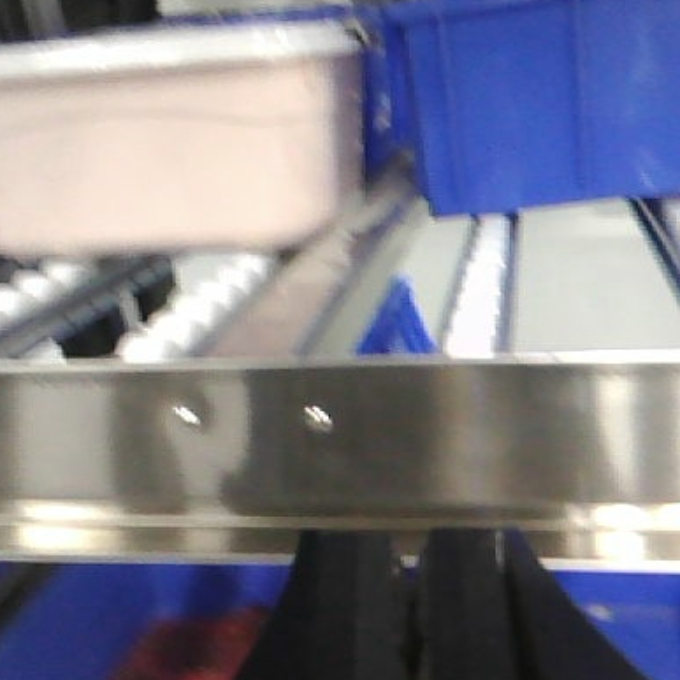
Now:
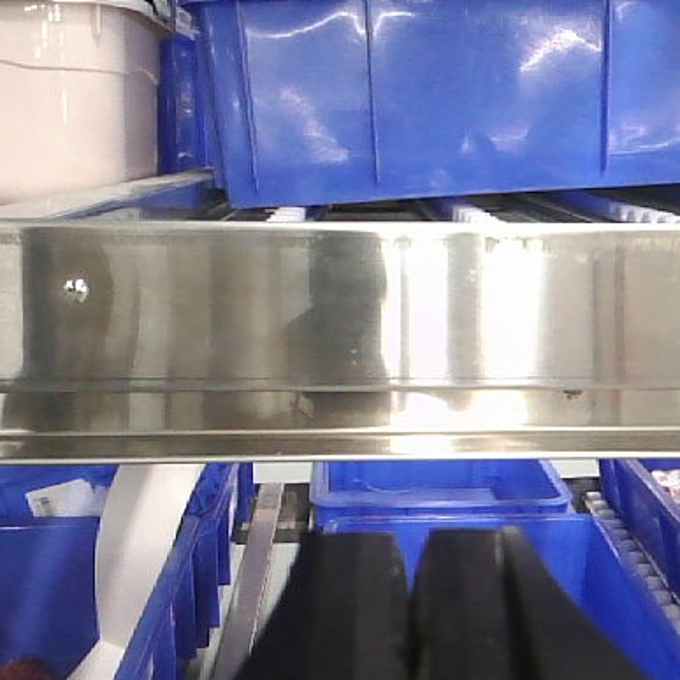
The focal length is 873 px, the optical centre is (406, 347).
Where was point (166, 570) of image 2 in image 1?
hidden
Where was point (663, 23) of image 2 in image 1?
out of view
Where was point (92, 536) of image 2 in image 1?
hidden
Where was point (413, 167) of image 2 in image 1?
[622, 169]
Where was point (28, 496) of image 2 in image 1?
hidden
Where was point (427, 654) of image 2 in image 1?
on the gripper
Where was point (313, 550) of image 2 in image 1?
on the gripper
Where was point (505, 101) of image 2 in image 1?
out of view
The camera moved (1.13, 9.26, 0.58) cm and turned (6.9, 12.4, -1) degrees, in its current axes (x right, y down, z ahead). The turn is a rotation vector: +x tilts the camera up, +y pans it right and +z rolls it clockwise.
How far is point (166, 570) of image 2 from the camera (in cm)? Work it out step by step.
Match in image 1: hidden, so can't triangulate
Depth: about 84.8 cm
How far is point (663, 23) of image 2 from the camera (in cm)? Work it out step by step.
Match in image 1: out of view, so can't triangulate
Depth: about 67.8 cm
